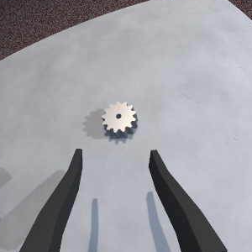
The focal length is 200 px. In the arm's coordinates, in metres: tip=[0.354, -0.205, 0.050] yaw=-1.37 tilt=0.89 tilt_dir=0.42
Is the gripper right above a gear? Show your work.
Gear: pixel (121, 122)
Spot straight below the gripper: (129, 175)
Error right in the picture: about -0.005 m
Error up in the picture: about 0.058 m
Picture right, in the arm's axes = (cos(yaw), sin(yaw)) = (cos(-1.37), sin(-1.37)) = (0.199, -0.980)
Picture up, in the arm's axes = (-sin(yaw), cos(yaw)) = (0.980, 0.199)
Move = error right * picture right + error up * picture up = -0.005 * (0.199, -0.980) + 0.058 * (0.980, 0.199) = (0.056, 0.016) m
New position = tip + move = (0.354, -0.205) + (0.056, 0.016) = (0.410, -0.189) m
Length of the move = sqrt(0.056^2 + 0.016^2) = 0.058 m
Lined up (within 0.02 m)? 0.058 >= 0.02, so no
